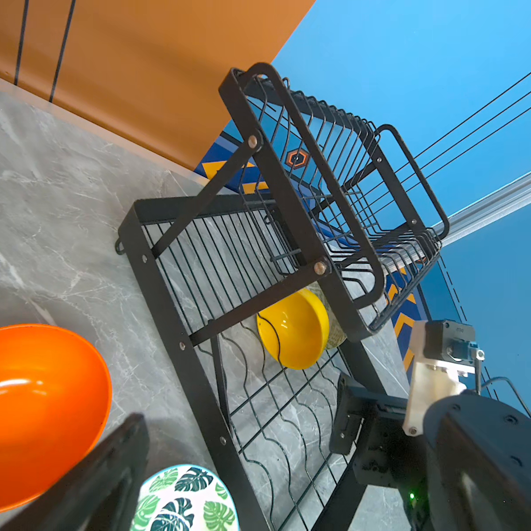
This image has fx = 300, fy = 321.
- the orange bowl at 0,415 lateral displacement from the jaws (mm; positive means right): -230
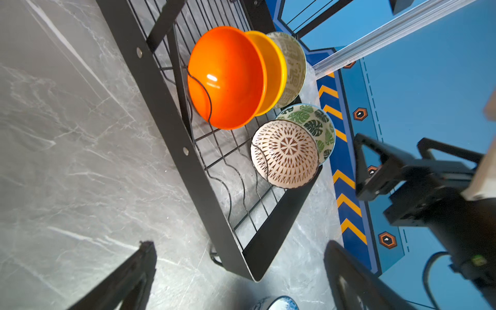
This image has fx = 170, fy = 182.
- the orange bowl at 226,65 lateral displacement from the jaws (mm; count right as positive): -21
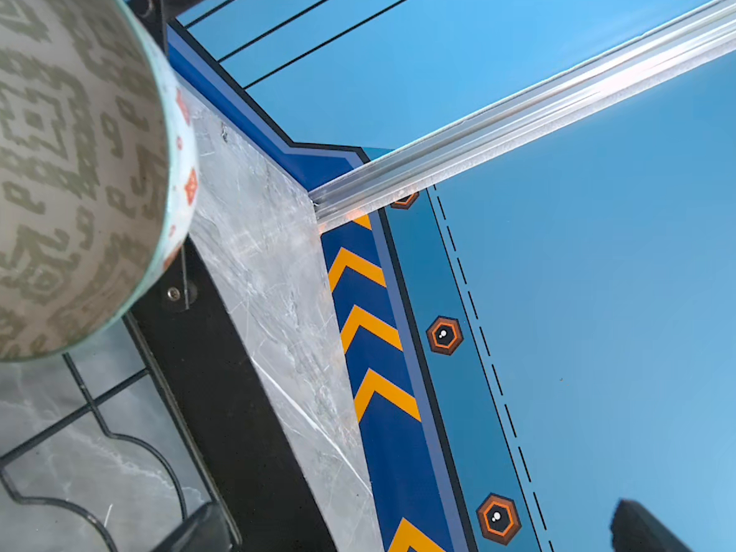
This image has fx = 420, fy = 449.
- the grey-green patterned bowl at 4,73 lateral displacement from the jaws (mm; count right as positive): -148
